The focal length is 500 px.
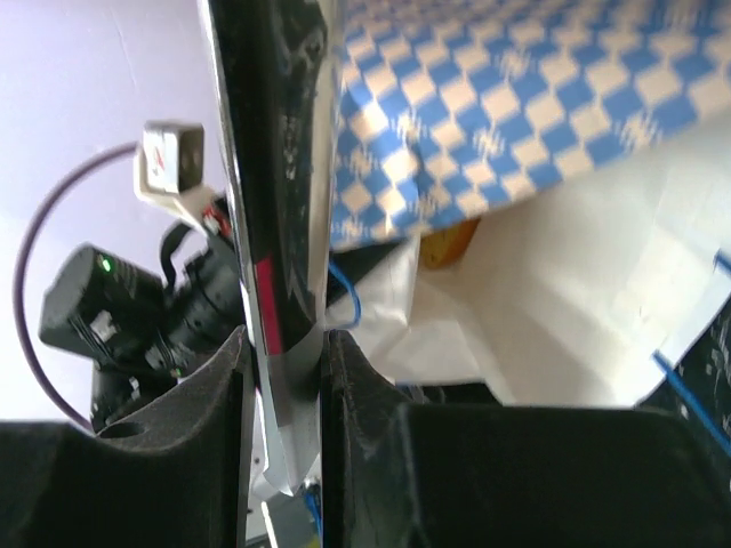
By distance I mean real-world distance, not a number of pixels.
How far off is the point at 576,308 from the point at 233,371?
0.327 m

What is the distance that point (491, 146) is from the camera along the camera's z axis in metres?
0.203

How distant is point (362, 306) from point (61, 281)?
197 mm

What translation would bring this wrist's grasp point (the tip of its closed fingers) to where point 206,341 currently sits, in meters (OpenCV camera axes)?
(-0.088, 0.028, 0.185)

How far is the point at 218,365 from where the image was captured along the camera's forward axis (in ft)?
0.345

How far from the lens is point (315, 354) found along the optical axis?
114 millimetres

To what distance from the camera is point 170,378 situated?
35.1 cm

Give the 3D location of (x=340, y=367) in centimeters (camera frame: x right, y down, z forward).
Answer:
(-0.5, 2.0, 10.6)

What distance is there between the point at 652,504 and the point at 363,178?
0.225 m

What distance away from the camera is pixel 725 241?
24.4 cm

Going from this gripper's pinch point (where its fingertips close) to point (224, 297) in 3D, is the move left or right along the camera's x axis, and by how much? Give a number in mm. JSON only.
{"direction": "left", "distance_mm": 71}

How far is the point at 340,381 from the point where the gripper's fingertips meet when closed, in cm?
5.2

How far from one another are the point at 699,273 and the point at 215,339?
284 millimetres

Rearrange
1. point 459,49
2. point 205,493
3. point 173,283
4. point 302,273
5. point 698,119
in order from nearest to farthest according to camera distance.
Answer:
point 205,493, point 302,273, point 698,119, point 459,49, point 173,283

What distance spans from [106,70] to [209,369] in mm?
687

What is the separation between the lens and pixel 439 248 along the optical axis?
0.514 meters

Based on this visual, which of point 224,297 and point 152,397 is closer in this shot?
point 224,297

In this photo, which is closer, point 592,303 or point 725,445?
point 725,445

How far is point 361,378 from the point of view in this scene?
0.099 m

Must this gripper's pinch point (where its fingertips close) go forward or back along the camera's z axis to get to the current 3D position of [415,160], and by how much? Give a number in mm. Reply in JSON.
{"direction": "forward", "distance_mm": 78}

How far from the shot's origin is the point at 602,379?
1.233 feet

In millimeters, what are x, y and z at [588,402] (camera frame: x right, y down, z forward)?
(163, 95, 378)

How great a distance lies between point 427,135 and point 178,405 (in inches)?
6.67

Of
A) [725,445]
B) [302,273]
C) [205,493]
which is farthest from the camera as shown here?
[725,445]

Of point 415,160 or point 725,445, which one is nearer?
point 415,160

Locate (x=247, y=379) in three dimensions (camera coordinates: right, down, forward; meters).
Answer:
(-0.028, 0.025, 0.116)

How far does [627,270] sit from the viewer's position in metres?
0.314
